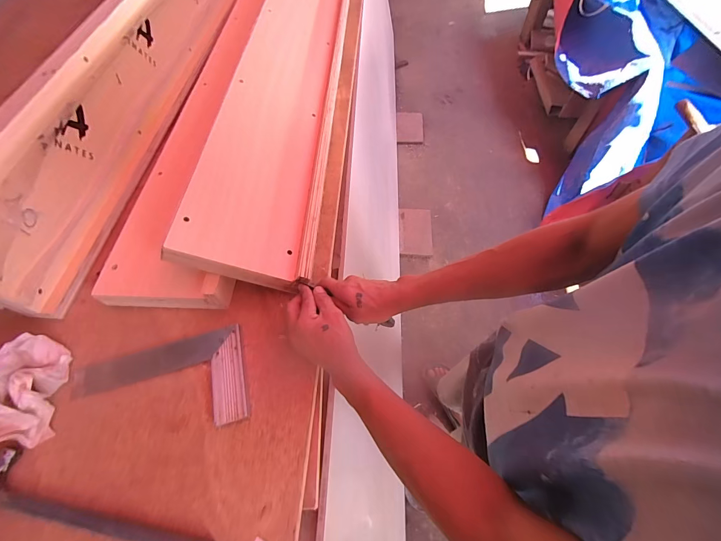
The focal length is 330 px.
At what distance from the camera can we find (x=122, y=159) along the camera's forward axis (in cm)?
66.6

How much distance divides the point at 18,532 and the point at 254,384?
30.5 cm

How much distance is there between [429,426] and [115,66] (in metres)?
0.838

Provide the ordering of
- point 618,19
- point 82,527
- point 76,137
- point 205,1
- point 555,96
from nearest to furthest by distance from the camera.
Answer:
point 82,527 < point 76,137 < point 205,1 < point 618,19 < point 555,96

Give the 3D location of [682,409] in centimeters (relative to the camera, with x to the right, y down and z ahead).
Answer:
(15.9, 6.9, 16.5)

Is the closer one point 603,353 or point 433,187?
point 603,353

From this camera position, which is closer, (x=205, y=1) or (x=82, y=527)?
(x=82, y=527)

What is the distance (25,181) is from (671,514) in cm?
76.4

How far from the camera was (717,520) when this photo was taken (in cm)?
13.8

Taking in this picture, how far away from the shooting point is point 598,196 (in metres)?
1.456

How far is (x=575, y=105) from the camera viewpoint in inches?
74.27

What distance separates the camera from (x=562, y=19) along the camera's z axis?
71.97 inches

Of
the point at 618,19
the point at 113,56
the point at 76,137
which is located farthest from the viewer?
the point at 618,19

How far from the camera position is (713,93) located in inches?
53.99

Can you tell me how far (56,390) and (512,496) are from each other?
59.7 cm

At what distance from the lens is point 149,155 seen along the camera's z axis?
0.718m

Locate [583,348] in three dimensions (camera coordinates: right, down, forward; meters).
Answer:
(0.185, 0.065, 0.278)

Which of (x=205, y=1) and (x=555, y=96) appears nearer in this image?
(x=205, y=1)

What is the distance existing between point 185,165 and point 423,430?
67.1cm

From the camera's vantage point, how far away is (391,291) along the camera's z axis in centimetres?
48.5

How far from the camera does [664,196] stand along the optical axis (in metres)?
0.273

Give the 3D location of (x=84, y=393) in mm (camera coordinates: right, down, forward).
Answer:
(-394, 176, 478)

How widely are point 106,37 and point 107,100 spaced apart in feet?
0.363
